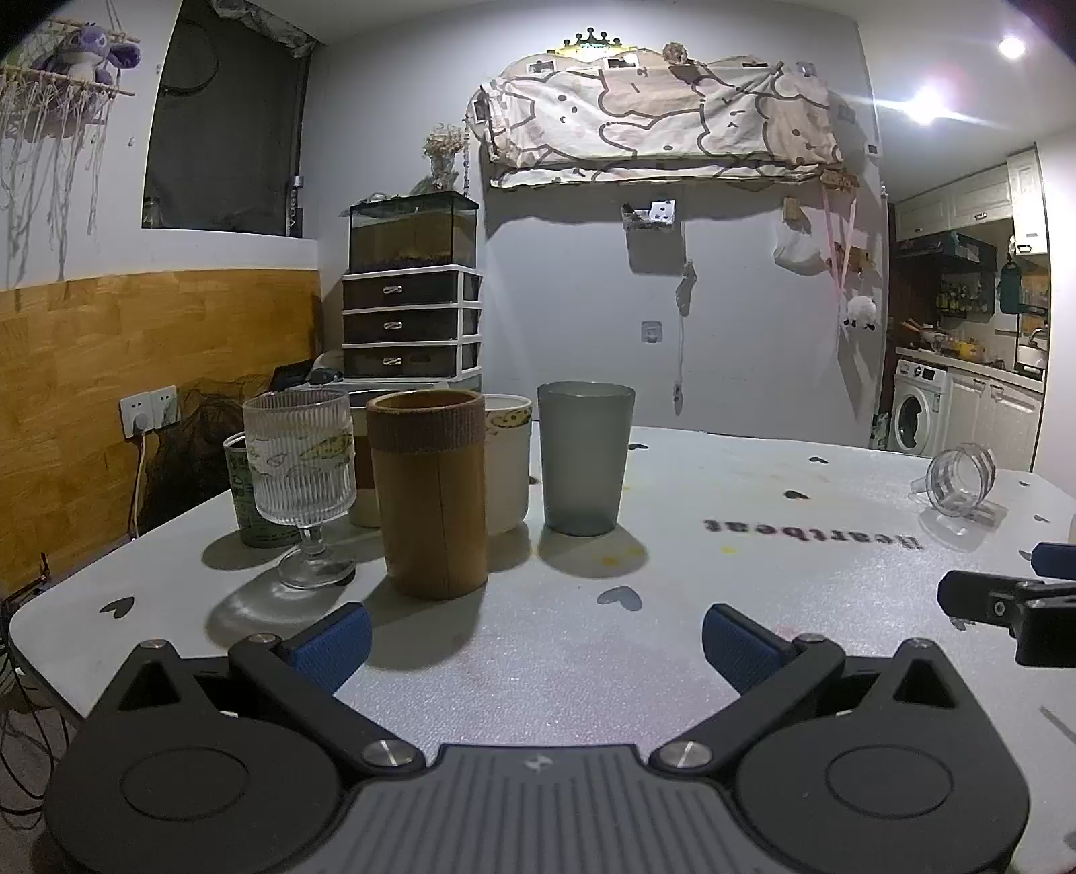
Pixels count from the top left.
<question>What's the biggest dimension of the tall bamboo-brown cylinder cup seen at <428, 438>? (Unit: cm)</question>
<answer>13.2 cm</answer>
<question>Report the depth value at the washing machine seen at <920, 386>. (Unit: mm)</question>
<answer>2267 mm</answer>
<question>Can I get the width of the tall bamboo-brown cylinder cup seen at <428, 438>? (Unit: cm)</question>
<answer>6.3 cm</answer>
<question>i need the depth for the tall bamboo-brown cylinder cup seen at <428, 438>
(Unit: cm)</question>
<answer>26.5 cm</answer>
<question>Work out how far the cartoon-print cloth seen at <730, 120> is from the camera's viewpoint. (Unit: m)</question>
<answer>0.955 m</answer>
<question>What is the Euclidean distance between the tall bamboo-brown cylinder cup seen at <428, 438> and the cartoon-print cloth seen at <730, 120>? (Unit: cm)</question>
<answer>127.7 cm</answer>
